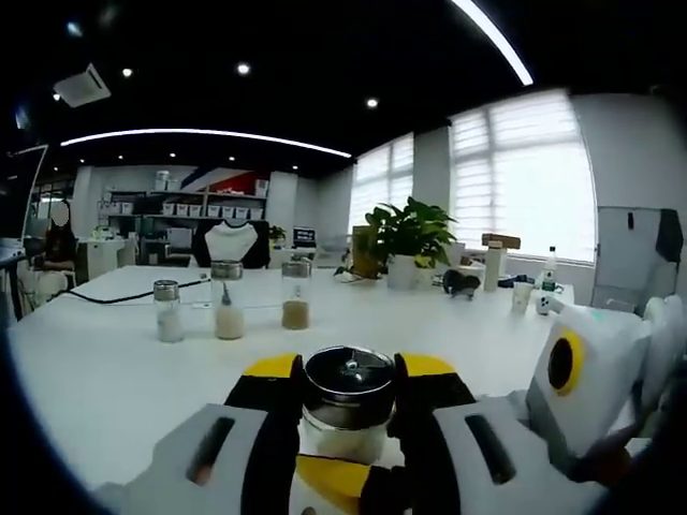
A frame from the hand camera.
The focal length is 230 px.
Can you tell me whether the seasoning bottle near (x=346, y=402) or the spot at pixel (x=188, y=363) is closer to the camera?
The seasoning bottle near (x=346, y=402)
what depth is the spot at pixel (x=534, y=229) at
Roughly 156.1 cm
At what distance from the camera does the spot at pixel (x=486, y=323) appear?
Roughly 45.2 cm
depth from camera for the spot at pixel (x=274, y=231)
Roughly 313.6 cm
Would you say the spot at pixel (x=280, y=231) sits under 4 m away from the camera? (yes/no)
Yes
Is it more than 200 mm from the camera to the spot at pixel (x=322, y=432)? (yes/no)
No
